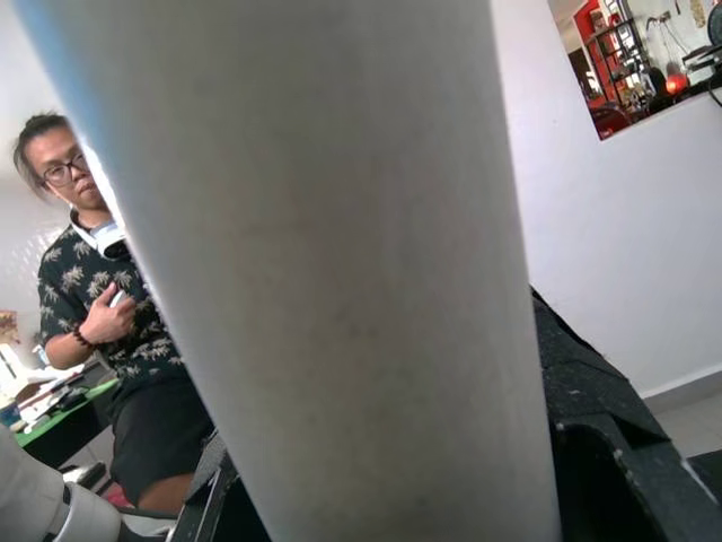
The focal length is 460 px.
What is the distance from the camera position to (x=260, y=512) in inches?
2.45

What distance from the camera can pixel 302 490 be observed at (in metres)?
0.059

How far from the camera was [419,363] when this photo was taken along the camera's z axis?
5.5 centimetres

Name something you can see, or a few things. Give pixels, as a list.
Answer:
- person (103,328)

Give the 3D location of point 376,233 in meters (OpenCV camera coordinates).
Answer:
(0.002, -0.004, 0.050)

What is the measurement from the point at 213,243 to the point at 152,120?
0.014 metres

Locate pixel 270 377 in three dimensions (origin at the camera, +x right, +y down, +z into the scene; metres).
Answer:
(-0.011, 0.014, 0.056)

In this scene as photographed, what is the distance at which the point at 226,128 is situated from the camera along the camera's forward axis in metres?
0.045

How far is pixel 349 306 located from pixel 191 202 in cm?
2.1

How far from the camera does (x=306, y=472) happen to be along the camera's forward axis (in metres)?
0.058

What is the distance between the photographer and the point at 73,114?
5.2cm

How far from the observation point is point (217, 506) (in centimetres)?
6.3

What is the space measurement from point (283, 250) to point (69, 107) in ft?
0.097

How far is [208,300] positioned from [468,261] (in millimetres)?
31

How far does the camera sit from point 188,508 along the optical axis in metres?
0.066
